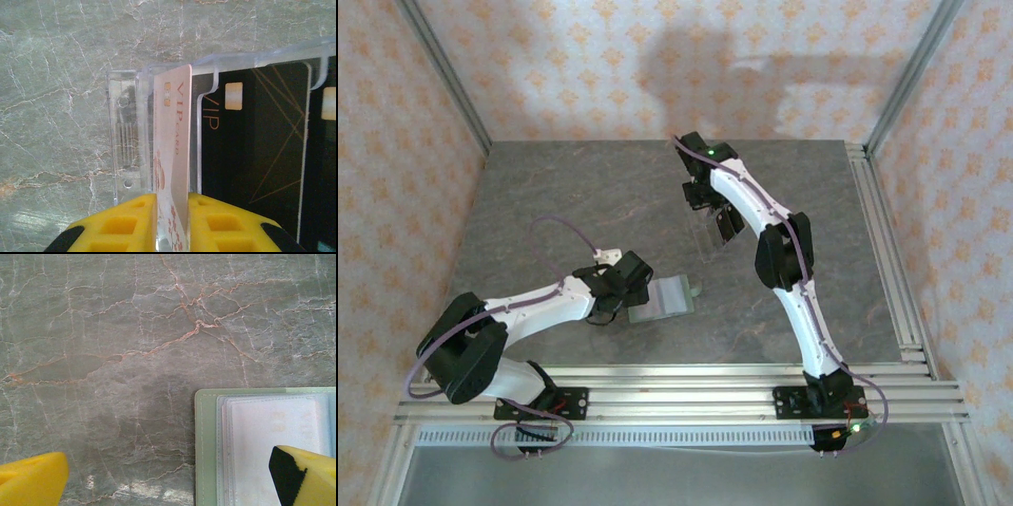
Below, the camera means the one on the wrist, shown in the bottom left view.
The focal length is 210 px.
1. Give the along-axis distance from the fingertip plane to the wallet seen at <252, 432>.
28 mm.
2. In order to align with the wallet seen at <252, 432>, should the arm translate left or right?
Right.
